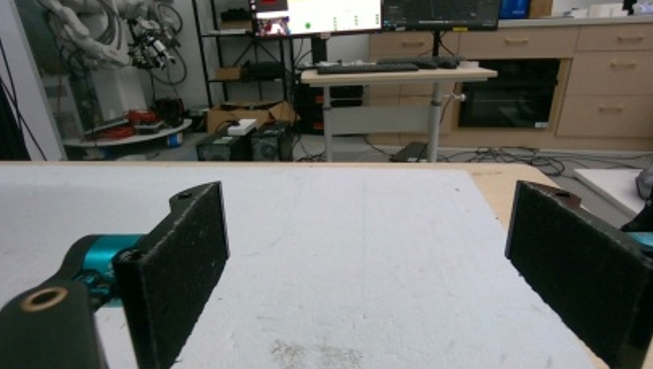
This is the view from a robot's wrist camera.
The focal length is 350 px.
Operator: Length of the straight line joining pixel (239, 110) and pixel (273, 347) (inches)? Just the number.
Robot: 106.3
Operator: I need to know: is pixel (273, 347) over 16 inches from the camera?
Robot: No.
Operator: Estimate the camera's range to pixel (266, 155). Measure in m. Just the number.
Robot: 1.799
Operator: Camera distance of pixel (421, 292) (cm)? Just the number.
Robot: 24.4
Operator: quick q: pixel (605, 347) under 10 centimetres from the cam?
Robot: Yes.
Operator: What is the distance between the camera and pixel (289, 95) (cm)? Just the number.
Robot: 316.2
